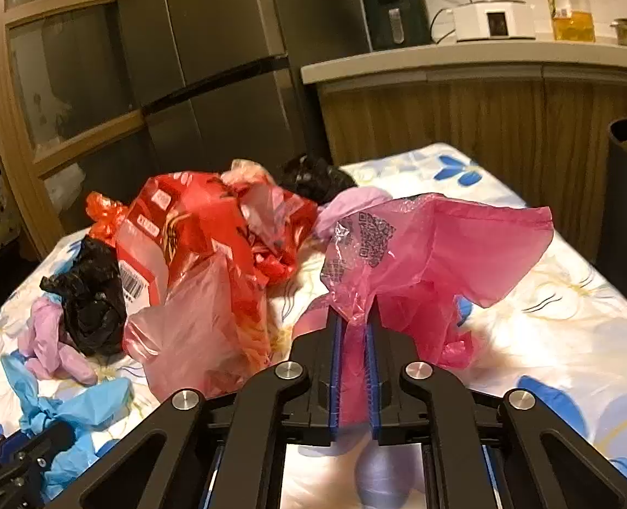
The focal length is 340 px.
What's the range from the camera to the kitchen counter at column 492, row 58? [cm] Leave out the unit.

57.7

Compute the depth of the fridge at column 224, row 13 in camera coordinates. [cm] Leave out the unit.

70.3

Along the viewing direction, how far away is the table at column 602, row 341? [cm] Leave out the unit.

13.0

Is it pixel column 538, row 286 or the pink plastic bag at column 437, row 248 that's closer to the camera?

pink plastic bag at column 437, row 248

